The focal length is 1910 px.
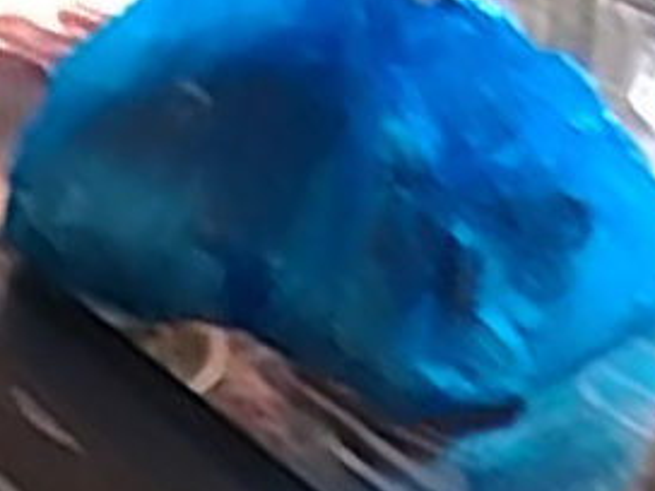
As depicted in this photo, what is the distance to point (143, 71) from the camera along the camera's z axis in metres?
1.040

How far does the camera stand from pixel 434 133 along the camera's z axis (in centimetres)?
105.5

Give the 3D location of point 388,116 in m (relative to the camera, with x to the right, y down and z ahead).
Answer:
(0.033, -0.069, 1.026)

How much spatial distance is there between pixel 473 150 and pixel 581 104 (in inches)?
2.54

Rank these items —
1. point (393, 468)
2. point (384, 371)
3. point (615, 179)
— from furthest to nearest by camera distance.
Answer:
point (393, 468) > point (615, 179) > point (384, 371)

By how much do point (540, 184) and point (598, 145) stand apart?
42mm

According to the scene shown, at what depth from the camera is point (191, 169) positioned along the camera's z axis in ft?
3.271

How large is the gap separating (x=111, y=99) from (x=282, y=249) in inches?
5.42

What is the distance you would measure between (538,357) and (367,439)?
465 millimetres

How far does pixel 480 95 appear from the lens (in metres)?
1.064

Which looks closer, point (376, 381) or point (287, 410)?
point (376, 381)

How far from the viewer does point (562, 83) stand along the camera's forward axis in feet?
3.422

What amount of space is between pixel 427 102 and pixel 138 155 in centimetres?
16.8

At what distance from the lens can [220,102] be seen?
1015 millimetres

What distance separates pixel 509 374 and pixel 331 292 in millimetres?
102

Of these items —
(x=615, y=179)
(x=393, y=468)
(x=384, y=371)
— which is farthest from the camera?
(x=393, y=468)

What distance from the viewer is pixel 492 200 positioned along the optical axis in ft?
3.471

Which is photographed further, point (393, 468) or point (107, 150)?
point (393, 468)

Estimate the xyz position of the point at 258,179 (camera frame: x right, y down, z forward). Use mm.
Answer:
(-35, -34, 986)

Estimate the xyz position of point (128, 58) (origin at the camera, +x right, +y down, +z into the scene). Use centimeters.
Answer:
(-11.0, -10.3, 104.7)

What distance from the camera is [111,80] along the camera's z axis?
1039 millimetres

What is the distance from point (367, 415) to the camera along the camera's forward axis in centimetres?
146.3

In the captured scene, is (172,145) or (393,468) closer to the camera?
(172,145)
